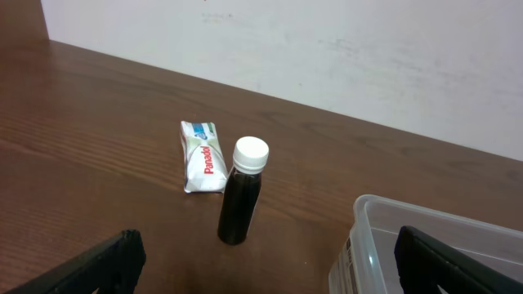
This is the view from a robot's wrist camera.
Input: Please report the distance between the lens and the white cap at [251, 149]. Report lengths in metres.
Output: 0.223
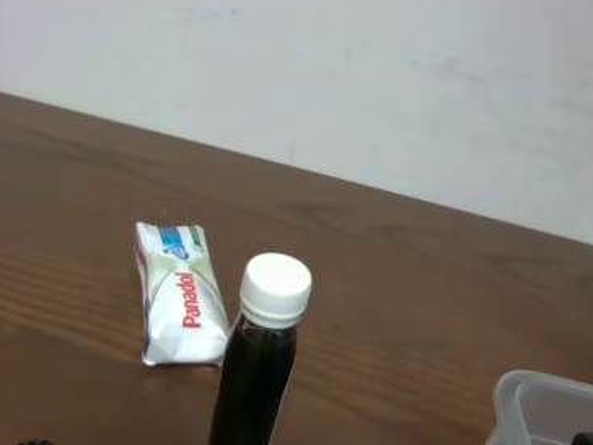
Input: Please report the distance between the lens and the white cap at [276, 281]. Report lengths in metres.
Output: 0.222
